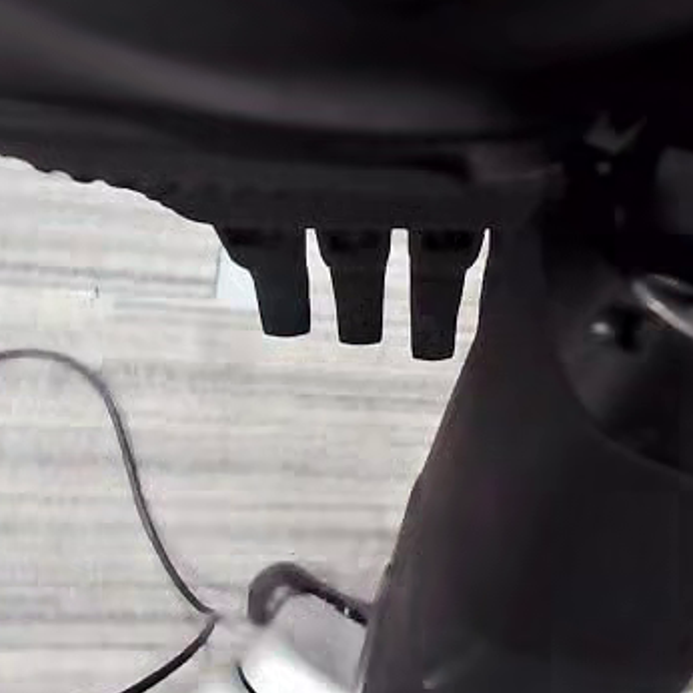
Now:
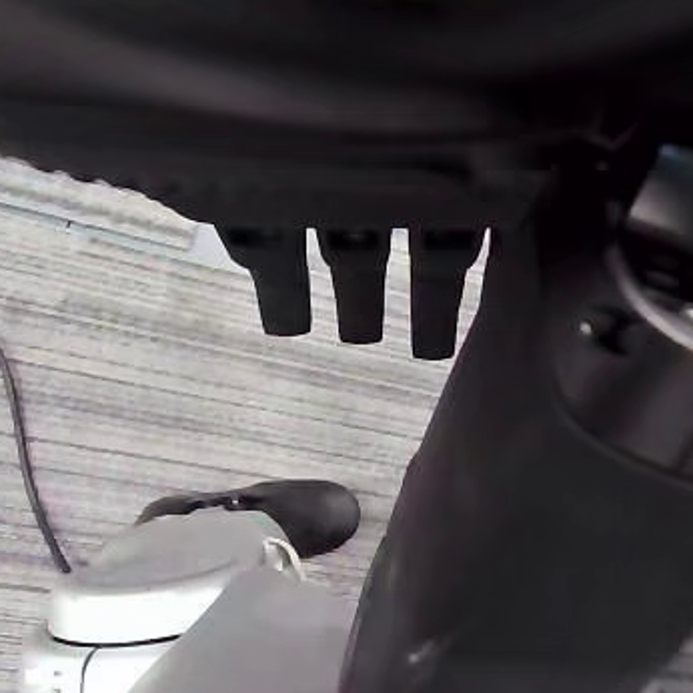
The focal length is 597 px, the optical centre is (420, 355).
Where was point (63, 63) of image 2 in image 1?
on the gripper
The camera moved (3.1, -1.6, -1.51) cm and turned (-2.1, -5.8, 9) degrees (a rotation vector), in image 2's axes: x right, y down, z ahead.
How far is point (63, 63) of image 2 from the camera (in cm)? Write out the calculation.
Match in image 1: it moves with the camera, so can't triangulate
Depth ≈ 4.6 cm
